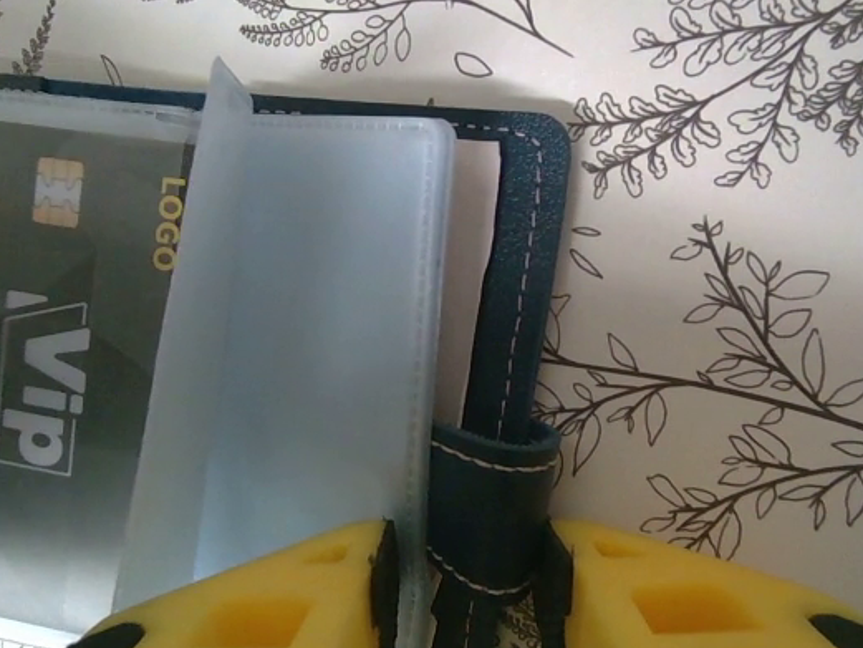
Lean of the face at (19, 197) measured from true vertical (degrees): 86
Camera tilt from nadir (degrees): 25
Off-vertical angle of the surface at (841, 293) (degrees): 90
